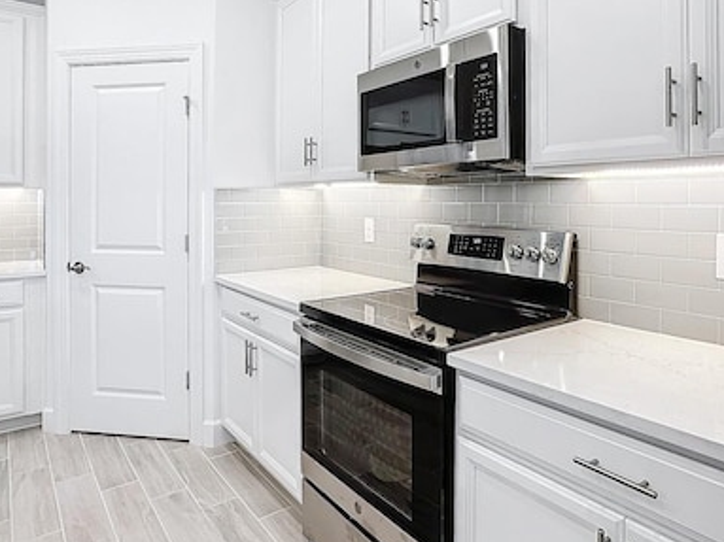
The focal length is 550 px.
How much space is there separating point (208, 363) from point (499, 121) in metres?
2.10

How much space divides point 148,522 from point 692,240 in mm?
2255

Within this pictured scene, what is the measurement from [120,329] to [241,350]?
0.78 m

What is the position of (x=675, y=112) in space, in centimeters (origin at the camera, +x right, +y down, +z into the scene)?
(73, -37, 119)

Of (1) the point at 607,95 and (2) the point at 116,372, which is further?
(2) the point at 116,372

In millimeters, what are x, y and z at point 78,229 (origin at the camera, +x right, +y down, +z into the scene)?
(-1498, -240, 3051)

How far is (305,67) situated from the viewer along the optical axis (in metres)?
2.63

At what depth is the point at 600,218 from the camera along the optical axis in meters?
1.73

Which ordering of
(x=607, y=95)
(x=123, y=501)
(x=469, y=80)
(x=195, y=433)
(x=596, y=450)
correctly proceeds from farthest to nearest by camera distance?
1. (x=195, y=433)
2. (x=123, y=501)
3. (x=469, y=80)
4. (x=607, y=95)
5. (x=596, y=450)

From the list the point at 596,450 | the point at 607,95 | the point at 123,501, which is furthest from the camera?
the point at 123,501

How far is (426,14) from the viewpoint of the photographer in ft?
5.88

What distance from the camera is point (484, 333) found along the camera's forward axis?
5.30 feet

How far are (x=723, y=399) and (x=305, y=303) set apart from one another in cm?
135

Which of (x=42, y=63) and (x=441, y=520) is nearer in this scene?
(x=441, y=520)

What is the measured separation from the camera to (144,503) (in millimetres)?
2543

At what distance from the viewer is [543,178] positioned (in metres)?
1.88

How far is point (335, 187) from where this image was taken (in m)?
3.07

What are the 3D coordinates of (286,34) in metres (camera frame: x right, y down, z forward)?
(-0.39, -1.24, 2.80)

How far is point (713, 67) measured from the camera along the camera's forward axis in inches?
44.0

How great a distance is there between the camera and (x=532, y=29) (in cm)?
148

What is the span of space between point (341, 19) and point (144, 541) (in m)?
2.22

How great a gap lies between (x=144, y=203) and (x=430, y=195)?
1555 mm

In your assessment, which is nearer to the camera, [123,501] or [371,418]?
[371,418]
